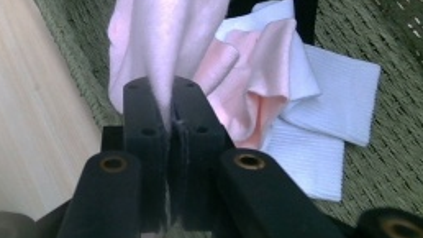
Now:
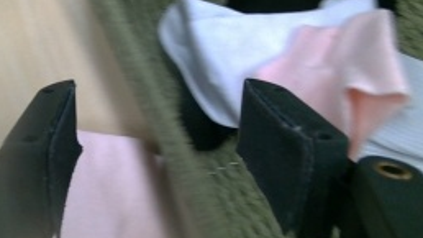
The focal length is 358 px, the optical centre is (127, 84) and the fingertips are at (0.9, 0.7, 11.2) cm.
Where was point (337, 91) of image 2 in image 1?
[246, 91]
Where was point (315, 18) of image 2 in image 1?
[244, 23]
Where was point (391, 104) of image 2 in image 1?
[279, 103]
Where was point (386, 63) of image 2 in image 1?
[279, 69]
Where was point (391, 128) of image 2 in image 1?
[305, 112]
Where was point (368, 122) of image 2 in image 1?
[266, 116]
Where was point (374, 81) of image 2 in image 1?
[268, 85]
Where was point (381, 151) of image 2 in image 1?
[299, 132]
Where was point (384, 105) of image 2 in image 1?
[275, 104]
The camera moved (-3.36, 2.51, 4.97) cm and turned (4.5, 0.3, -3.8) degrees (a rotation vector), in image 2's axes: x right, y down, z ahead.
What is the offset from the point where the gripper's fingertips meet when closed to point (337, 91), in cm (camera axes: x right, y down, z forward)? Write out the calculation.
Same point in image 1: (246, 91)
Lens distortion: small
With the camera's turn undone = (246, 91) rotated by (-4.5, -0.3, 3.8) degrees = (243, 127)
Parallax in x = 243 - 337 = -94 px
Pixels from centre = 243 - 127 = 116 px
Depth = (focal length * move right - pixels from centre * move ahead) / parallax = (358 * (-3.36) - 116 * 4.97) / (-94) = (-1202.88 - 576.52) / (-94) = -1779.4 / (-94) = 18.9 cm
Right of the camera = (x - centre x) * depth / focal length = (337 - 127) * 18.9 / 358 = 11.1 cm
Down from the camera = (y - centre y) * depth / focal length = (91 - 84) * 18.9 / 358 = 0.4 cm
From the fingertips = (right, down, depth) - fingertips = (11.1, 0.4, 18.9) - (0.9, 0.7, 11.2) = (10.2, -0.3, 7.7) cm
Between the fingers? no
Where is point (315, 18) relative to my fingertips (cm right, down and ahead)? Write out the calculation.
Same point in image 1: (244, 23)
Lens distortion: small
With the camera's turn undone = (244, 23) rotated by (-4.5, -0.3, 3.8) degrees = (244, 59)
Parallax in x = 244 - 315 = -71 px
Pixels from centre = 244 - 127 = 117 px
Depth = (focal length * move right - pixels from centre * move ahead) / parallax = (358 * (-3.36) - 117 * 4.97) / (-71) = (-1202.88 - 581.49) / (-71) = -1784.37 / (-71) = 25.1 cm
Right of the camera = (x - centre x) * depth / focal length = (315 - 127) * 25.1 / 358 = 13.2 cm
Down from the camera = (y - centre y) * depth / focal length = (18 - 84) * 25.1 / 358 = -4.6 cm
From the fingertips = (right, down, depth) - fingertips = (13.2, -4.6, 25.1) - (0.9, 0.7, 11.2) = (12.3, -5.3, 13.9) cm
Between the fingers? no
